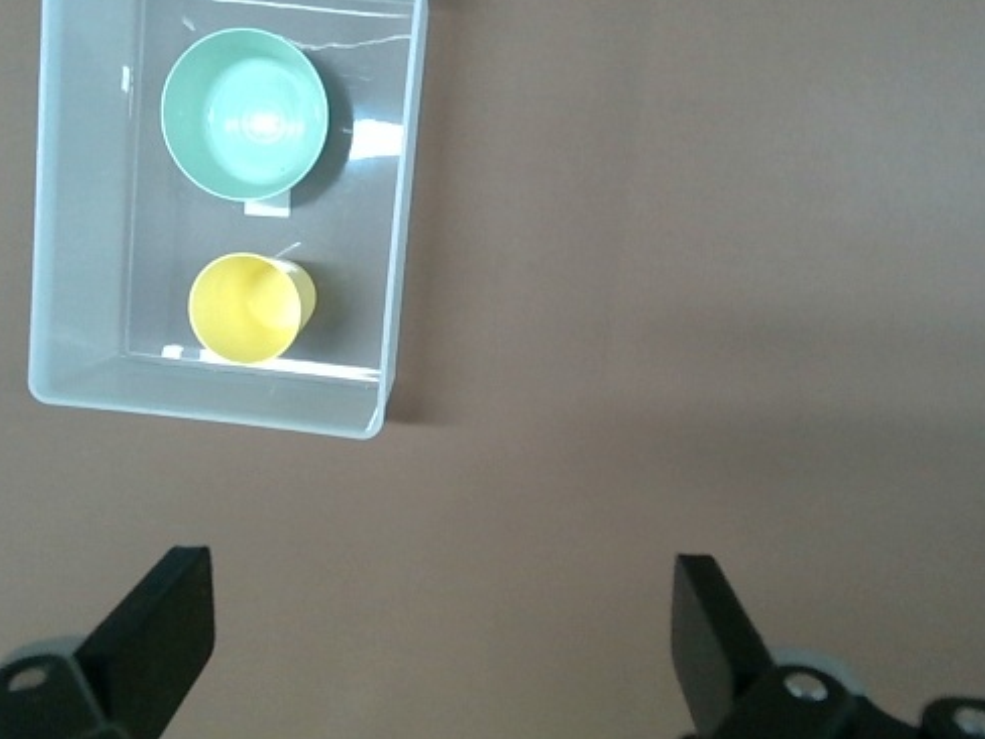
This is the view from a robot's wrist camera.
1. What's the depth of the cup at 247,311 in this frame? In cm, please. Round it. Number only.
57
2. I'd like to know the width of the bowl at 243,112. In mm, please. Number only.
121
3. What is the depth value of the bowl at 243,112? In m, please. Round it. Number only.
0.59
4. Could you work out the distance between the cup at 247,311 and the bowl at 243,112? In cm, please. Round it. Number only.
15
